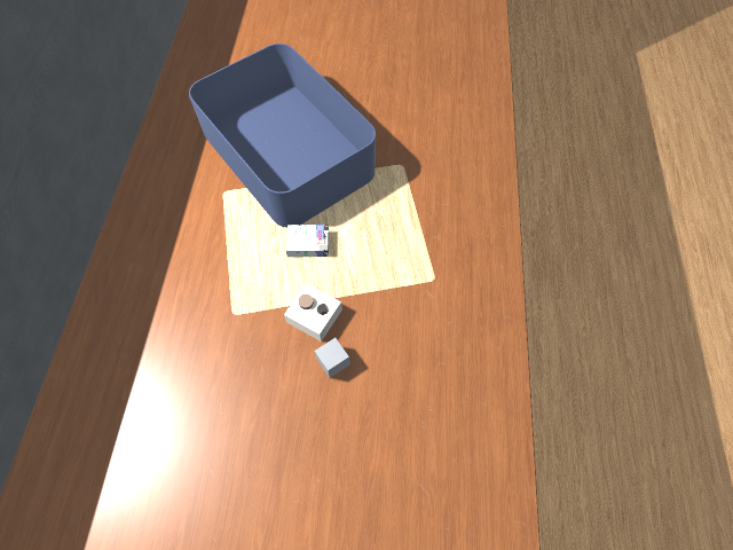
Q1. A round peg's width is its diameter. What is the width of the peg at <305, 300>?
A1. 3 cm.

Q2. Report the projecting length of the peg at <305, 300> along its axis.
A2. 1 cm.

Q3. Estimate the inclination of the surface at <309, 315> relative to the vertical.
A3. 89°.

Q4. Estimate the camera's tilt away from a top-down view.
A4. 28°.

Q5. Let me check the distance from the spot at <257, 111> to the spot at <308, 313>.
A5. 54 cm.

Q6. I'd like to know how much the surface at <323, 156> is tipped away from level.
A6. 0°.

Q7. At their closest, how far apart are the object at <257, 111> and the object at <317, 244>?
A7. 1 cm.

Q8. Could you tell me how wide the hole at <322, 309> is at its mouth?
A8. 2 cm.

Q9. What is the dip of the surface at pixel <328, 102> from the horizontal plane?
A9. 90°.

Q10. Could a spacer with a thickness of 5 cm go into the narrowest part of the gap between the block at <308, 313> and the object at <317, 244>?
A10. Yes.

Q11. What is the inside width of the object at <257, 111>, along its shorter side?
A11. 24 cm.

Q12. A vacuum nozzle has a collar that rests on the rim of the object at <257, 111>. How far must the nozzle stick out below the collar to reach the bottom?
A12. 11 cm.

